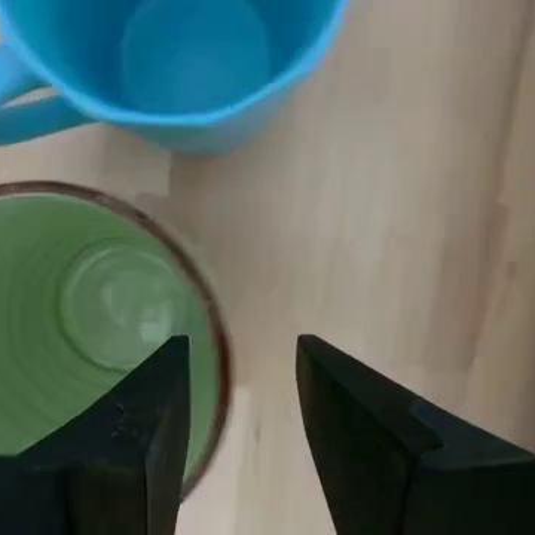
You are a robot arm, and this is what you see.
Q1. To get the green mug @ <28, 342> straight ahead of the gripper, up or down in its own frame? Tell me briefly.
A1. Move the gripper down.

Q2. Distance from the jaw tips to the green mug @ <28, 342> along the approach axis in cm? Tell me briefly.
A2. 6.4 cm in the pointing direction.

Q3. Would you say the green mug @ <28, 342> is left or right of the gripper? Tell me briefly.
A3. That's left.

